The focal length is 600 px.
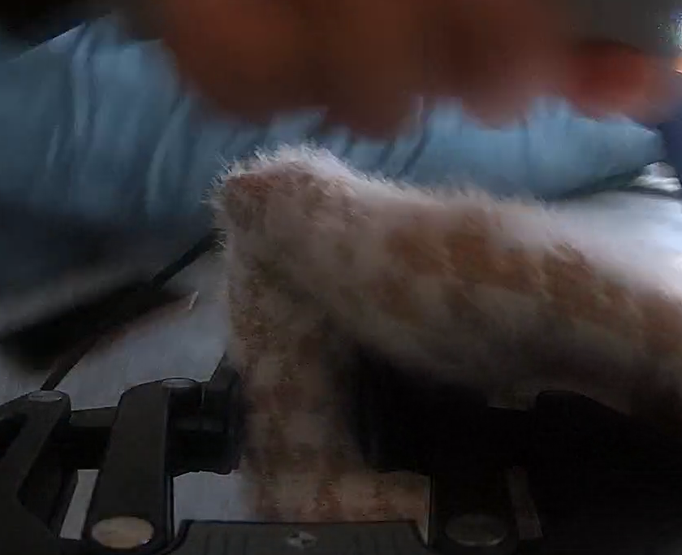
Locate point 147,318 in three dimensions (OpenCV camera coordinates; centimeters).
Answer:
(-15.4, 3.5, 46.6)

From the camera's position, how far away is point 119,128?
19.80 inches

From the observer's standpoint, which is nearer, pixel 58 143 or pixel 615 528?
pixel 615 528

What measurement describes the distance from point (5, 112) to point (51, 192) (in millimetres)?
84

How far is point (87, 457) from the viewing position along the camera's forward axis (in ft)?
0.29

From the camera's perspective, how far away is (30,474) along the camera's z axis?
69mm

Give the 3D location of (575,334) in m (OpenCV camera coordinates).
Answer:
(0.032, 0.008, 0.078)

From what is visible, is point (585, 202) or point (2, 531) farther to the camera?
point (585, 202)

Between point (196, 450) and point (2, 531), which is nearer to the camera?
point (2, 531)

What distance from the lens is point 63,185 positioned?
1.621ft

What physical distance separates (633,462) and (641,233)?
67.5 centimetres

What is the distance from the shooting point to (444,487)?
7.2 centimetres

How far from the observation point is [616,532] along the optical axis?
5.9 cm

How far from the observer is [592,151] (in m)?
0.85

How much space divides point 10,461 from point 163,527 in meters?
0.03

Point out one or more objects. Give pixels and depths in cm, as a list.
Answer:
- light blue pillow (46, 143): 47.4 cm

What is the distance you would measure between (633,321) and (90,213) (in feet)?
1.71

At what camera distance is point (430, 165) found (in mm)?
686
